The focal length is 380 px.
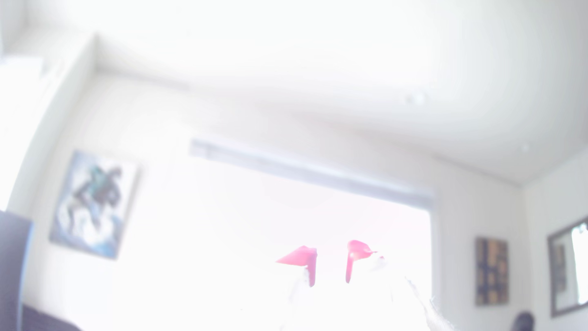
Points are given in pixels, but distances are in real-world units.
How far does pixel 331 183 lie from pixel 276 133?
0.309 meters

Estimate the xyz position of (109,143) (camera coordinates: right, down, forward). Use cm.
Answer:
(-78.4, -11.9, 129.7)

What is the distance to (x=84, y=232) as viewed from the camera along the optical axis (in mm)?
1131

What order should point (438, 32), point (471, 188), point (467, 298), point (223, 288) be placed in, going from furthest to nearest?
1. point (471, 188)
2. point (467, 298)
3. point (223, 288)
4. point (438, 32)

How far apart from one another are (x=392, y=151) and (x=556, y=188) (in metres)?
1.141

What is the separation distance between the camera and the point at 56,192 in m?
1.135

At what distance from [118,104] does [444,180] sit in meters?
1.590

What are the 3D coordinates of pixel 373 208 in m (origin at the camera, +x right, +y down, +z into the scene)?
(0.275, 0.152, 1.596)

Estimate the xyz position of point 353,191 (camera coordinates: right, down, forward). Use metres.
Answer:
(0.188, 0.076, 1.593)

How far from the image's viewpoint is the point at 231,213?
136.6cm

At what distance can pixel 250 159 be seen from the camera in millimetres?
1485

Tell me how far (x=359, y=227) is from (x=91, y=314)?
113.6 cm

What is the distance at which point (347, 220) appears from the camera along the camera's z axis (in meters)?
1.528

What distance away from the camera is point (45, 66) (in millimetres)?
1063

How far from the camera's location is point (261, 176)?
1.472 meters

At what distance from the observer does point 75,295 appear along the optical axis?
102.0 centimetres

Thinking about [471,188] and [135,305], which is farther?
[471,188]

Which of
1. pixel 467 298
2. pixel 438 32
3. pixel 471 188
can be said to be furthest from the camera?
pixel 471 188

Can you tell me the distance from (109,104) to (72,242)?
0.603 m

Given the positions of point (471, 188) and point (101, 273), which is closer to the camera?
point (101, 273)

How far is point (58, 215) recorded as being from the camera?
1108 millimetres

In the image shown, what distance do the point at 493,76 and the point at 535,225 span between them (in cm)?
125.0
